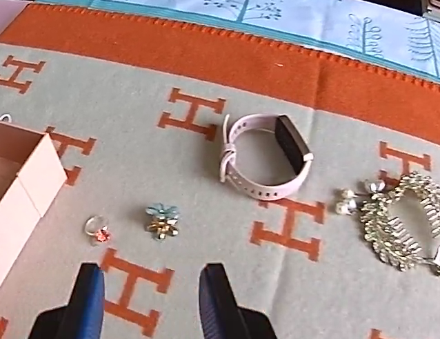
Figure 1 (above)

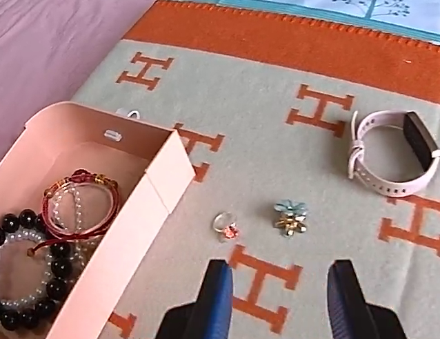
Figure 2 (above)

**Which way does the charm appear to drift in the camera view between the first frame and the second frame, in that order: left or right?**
right

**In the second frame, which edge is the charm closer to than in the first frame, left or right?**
right

